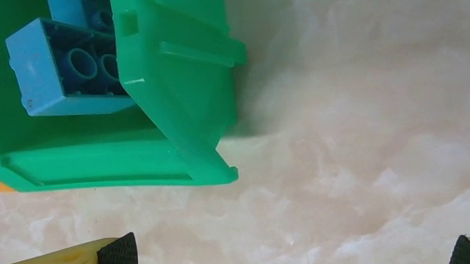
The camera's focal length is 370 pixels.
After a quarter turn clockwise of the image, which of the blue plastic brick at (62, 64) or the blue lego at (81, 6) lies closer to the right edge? the blue lego
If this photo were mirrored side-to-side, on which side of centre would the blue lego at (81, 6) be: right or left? right
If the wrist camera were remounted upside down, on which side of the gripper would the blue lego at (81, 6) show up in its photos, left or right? right
